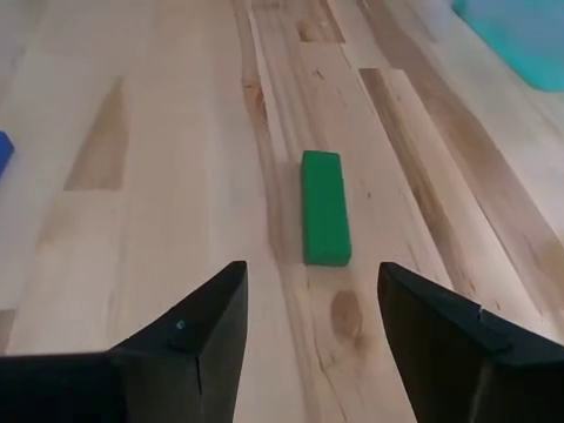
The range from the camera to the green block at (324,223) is 8.2 inches.
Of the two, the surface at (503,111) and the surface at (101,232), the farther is the surface at (503,111).
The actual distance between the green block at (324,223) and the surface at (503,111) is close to 8.7 inches.
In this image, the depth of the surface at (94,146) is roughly 9.5 inches.
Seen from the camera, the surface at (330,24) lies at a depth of 14.8 inches.
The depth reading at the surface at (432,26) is 15.8 inches.
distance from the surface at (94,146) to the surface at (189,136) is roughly 2.3 inches
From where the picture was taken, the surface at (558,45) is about 12.7 inches away.
